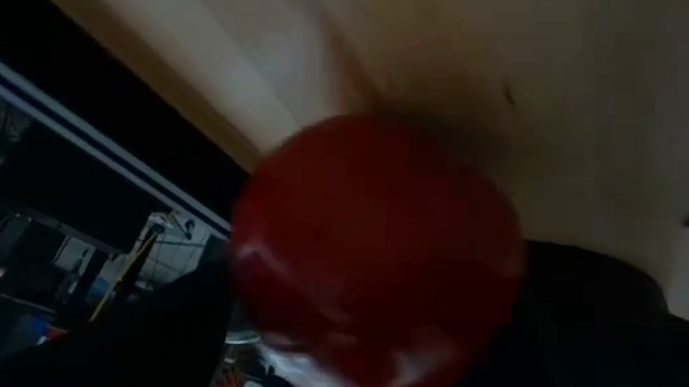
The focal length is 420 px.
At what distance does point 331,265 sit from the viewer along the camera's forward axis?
7.9 cm

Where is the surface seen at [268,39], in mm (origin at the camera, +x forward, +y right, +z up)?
(86, -15, 31)

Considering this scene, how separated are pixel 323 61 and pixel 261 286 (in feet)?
0.156

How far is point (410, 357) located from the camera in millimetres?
82

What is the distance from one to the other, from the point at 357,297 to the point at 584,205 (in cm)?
6.5

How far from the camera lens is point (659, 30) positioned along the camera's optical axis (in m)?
0.060

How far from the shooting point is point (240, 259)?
0.291 feet

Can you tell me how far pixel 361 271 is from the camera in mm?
78

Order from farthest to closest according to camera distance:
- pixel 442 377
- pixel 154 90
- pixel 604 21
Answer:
1. pixel 154 90
2. pixel 442 377
3. pixel 604 21

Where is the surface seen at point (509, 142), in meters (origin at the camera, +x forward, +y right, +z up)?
(0.092, 0.036, 0.011)

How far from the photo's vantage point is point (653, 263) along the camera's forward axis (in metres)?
0.118

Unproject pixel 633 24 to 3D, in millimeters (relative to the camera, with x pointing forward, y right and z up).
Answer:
(61, 42, 24)

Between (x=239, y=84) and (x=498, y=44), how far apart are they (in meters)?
0.061

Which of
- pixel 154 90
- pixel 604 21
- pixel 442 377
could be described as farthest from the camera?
pixel 154 90

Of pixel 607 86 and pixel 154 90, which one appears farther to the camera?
pixel 154 90

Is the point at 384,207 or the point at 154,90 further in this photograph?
the point at 154,90

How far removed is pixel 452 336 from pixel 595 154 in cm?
4.8

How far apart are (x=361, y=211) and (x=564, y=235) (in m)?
0.072

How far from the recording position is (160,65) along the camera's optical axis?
0.108 m

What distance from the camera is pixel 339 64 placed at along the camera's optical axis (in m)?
0.087

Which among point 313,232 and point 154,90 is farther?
point 154,90

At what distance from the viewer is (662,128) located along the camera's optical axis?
75mm

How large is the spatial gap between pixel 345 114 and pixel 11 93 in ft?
0.290
